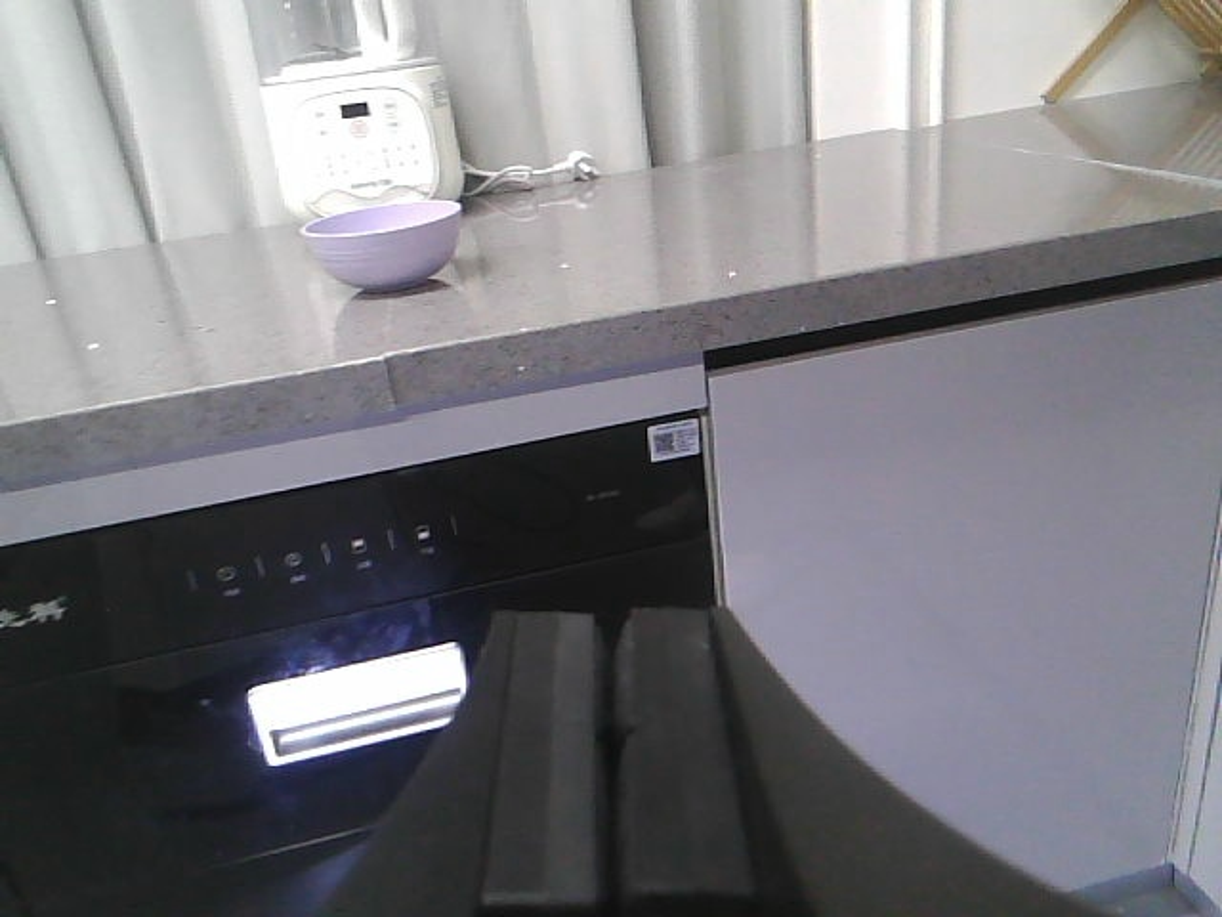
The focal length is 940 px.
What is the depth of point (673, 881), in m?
0.069
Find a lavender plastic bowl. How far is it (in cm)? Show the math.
Position in the image: (392, 247)
Opposite edges: (315, 256), (457, 239)
Apparent size = sqrt((457 - 315)**2 + (256 - 239)**2) = 143 px
Real size ~ 11.6 cm
Depth = focal length * real size / apparent size = 940 * 11.6 / 143 = 76.3 cm
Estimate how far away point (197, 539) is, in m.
0.681
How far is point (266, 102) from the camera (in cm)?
102.3
